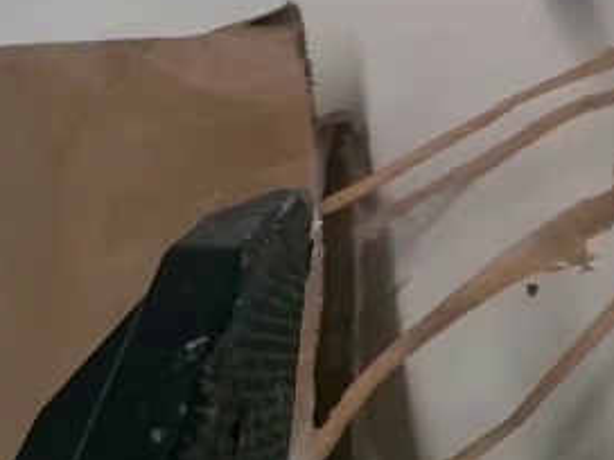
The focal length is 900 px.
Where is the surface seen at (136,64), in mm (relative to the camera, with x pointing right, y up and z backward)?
(-49, 49, -269)

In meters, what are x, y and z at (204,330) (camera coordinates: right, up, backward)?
(-0.008, -0.008, -0.074)

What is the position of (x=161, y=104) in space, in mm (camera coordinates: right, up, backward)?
(-40, 36, -260)

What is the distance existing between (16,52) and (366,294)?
124 millimetres

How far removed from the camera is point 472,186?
0.784 feet

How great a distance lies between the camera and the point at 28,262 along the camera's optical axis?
23.8 centimetres

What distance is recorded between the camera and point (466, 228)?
0.765ft

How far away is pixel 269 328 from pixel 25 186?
17.9 cm

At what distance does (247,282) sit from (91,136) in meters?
0.186

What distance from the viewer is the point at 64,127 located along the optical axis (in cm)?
25.8

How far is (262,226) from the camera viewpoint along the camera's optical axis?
0.089 metres

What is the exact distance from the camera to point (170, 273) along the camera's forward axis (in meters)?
0.082

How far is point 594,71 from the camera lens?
22.3 cm

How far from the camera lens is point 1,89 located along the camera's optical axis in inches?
10.41

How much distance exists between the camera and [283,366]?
0.296 feet
